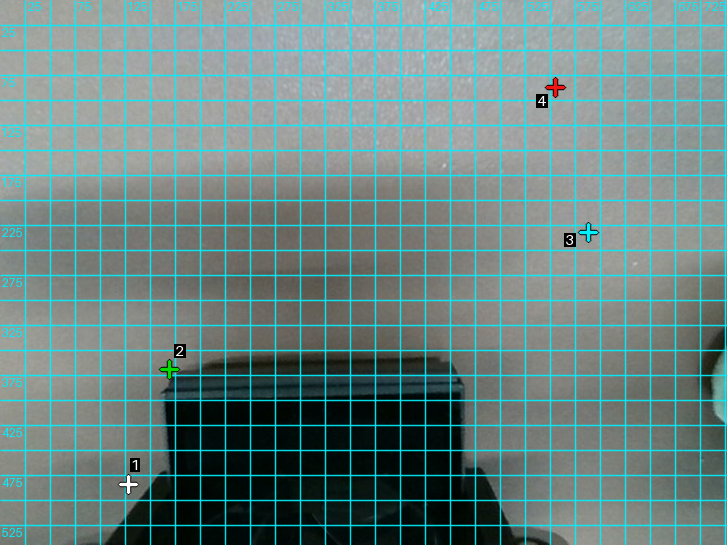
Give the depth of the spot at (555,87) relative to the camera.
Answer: 12.9 centimetres
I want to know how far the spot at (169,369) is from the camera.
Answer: 14.6 centimetres
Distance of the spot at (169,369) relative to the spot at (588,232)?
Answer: 11.3 centimetres
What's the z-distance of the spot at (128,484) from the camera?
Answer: 15.4 centimetres
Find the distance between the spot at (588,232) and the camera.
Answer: 13.7 centimetres
